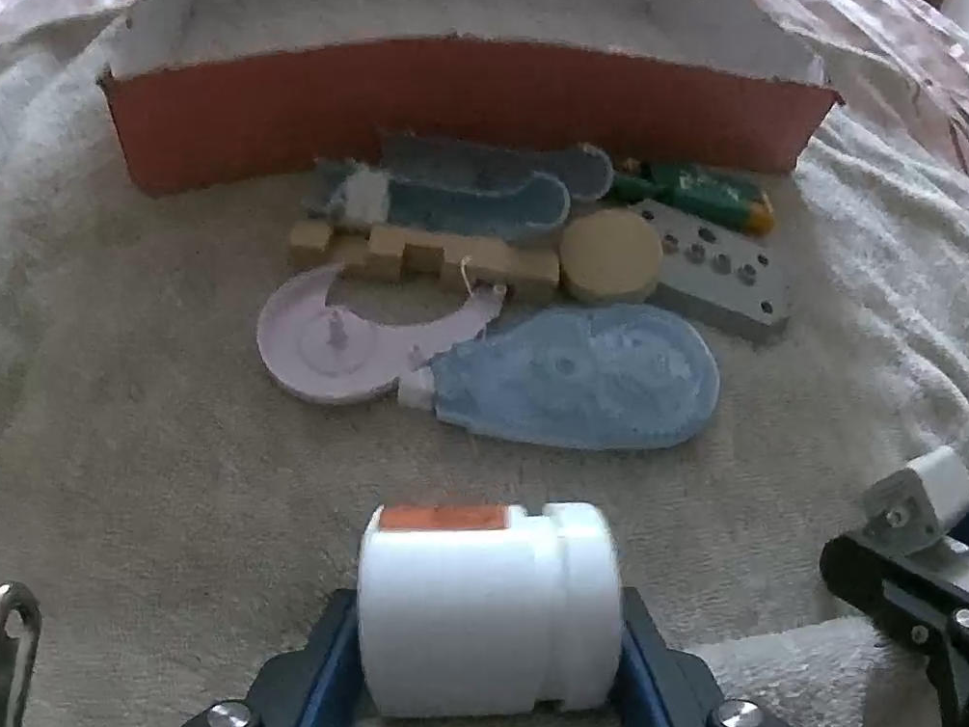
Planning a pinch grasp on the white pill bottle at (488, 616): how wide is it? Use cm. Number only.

4.4

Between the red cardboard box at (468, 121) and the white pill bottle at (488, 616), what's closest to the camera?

white pill bottle

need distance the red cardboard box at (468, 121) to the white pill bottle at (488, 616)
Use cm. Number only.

15.5

